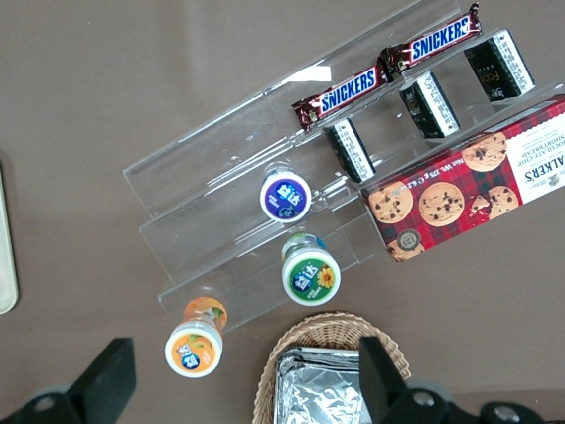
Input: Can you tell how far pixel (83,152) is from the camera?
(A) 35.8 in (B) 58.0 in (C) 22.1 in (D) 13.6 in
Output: (C)
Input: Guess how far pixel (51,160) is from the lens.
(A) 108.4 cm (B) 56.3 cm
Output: (B)
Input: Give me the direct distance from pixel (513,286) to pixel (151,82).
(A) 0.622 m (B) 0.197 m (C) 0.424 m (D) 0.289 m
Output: (A)
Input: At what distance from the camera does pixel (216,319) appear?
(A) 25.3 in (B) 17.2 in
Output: (B)
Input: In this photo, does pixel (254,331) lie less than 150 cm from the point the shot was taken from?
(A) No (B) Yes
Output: (B)
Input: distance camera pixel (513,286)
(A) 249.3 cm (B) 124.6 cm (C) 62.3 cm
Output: (C)
